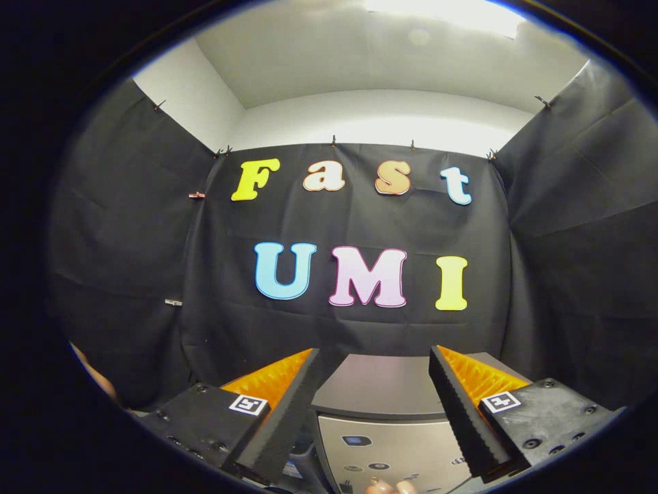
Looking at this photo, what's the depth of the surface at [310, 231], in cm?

111.3 centimetres, roughly.

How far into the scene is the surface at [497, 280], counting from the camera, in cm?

Roughly 85.4 centimetres.

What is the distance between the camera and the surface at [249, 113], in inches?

80.9 inches or so.

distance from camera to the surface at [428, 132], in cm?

Close to 142.2 centimetres.

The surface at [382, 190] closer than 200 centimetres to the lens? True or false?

true

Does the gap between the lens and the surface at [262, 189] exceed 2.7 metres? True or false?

false

